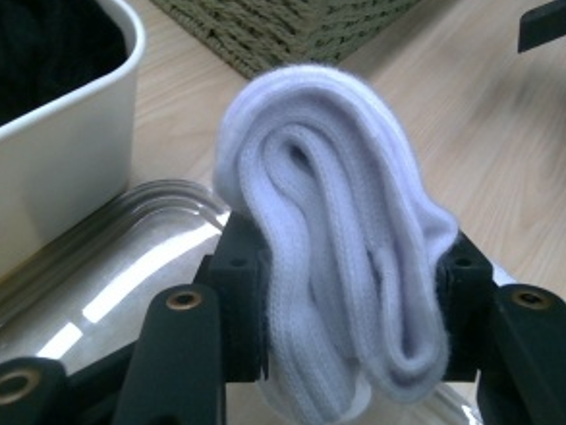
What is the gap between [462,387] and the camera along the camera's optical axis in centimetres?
18.8

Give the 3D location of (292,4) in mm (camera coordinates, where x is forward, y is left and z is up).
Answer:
(197, -5, 99)

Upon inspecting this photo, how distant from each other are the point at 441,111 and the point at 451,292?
0.782ft

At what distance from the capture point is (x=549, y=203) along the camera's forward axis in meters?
0.267

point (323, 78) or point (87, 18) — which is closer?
point (323, 78)

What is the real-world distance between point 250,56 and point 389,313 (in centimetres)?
19.3

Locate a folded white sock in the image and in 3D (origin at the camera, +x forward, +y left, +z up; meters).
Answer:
[339,232], at (0.080, -0.011, -0.004)

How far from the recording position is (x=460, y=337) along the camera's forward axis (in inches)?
3.04

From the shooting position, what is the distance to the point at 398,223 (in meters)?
0.078

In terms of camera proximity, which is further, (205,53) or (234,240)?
(205,53)

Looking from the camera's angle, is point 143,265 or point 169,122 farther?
point 169,122

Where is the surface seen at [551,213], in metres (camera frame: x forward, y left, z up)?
(0.263, -0.173, -0.001)

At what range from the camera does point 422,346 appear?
7.7 cm

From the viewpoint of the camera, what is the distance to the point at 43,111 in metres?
0.110

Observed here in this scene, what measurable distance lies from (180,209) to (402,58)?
0.669 feet

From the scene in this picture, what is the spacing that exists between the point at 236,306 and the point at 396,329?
3.0cm

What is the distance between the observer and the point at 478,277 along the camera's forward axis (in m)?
0.073

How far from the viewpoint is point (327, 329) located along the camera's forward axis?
8.5 cm
